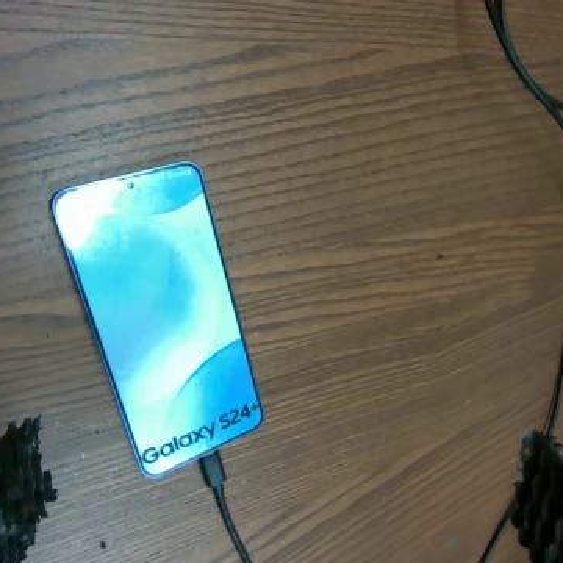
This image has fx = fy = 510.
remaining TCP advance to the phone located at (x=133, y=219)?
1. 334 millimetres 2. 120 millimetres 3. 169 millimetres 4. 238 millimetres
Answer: 3
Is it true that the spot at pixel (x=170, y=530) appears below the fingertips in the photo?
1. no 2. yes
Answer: 2
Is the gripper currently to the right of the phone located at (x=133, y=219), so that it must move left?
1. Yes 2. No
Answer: 1
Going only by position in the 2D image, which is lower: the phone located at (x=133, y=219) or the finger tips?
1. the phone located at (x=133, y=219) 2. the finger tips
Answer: 2
